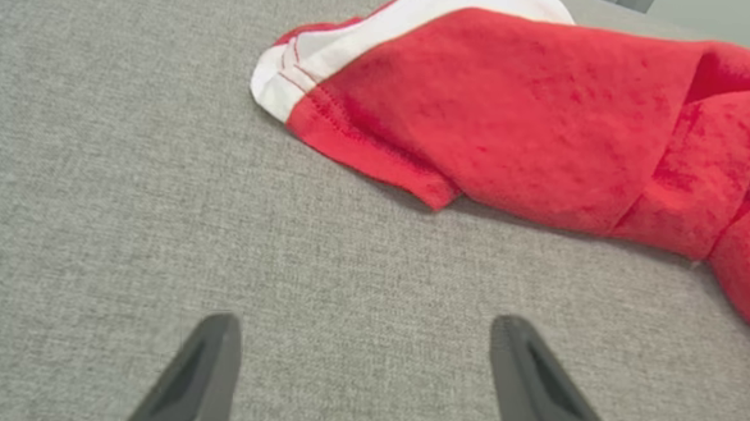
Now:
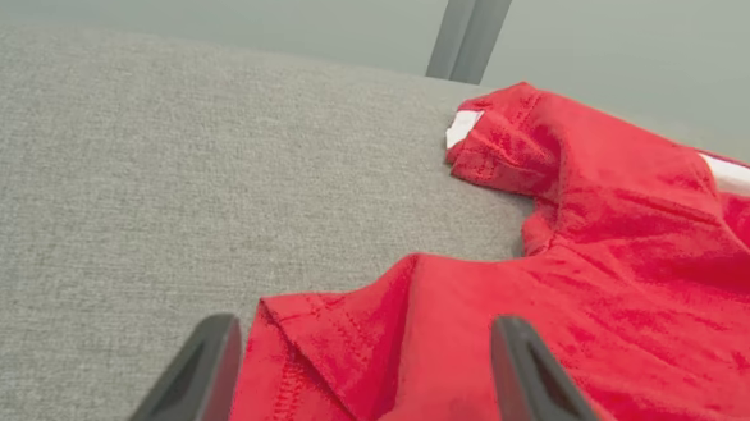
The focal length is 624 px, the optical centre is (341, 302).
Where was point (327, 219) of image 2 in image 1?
hidden
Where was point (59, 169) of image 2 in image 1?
[314, 3]
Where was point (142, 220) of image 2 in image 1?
hidden
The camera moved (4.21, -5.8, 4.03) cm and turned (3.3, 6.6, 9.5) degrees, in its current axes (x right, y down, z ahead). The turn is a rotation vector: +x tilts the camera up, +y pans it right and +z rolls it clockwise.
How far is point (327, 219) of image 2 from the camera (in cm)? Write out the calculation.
In image 1: hidden, so can't triangulate
Estimated depth ≈ 24.1 cm
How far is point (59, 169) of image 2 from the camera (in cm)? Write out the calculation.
In image 1: (314, 3)
Lens distortion: small
Without the rotation = (314, 3) rotated by (-3.3, -6.6, -9.5) degrees = (197, 56)
Disparity in x = 197 - 59 = 138 px
Pixels from centre = 197 - 341 = -144 px
Depth = (focal length * move right - pixels from centre * move ahead) / disparity = (624 * 4.21 - (-144) * 4.03) / 138 = (2627.04 - (-580.32)) / 138 = 3207.36 / 138 = 23.2 cm
